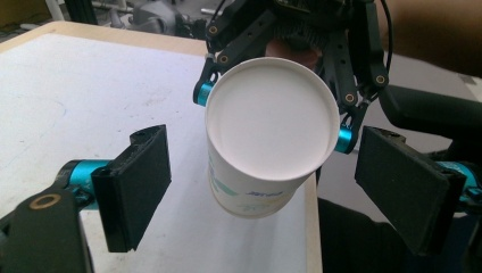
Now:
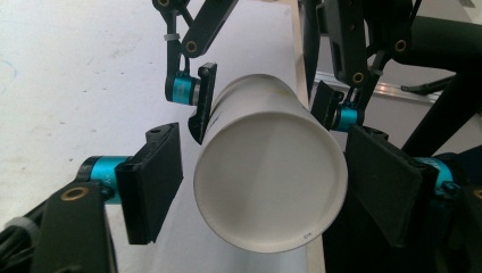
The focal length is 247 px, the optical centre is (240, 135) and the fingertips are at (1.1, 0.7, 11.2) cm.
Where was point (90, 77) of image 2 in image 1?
[125, 120]
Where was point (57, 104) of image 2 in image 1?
[94, 139]
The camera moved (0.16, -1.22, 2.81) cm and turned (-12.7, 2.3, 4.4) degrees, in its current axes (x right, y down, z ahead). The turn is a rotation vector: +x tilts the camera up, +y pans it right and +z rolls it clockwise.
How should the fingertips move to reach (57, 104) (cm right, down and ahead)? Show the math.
Match in image 1: (94, 139)
Lens distortion: small, but the shift is too small to rely on once the turn is undone
Depth by eye ≈ 24.3 cm
Right of the camera ≈ -18.2 cm
Down from the camera ≈ -3.1 cm
From the fingertips = (right, down, depth) - fingertips = (-18.2, -3.1, 24.3) - (1.1, 0.7, 11.2) = (-19.3, -3.8, 13.1) cm
Is that point where the fingertips would close? no
